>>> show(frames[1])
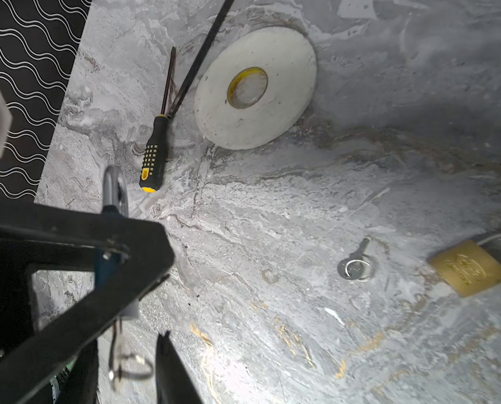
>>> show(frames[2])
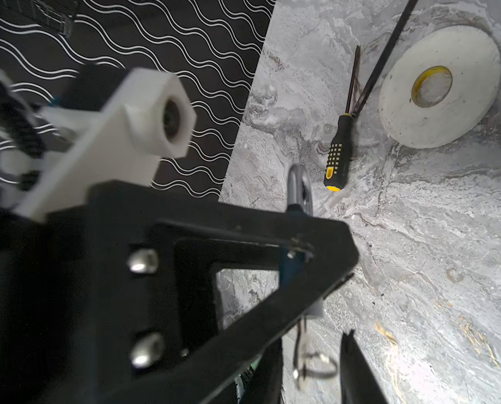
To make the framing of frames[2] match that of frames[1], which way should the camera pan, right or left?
Right.
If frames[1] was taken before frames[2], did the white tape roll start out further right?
No.
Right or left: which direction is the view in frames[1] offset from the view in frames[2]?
Right.
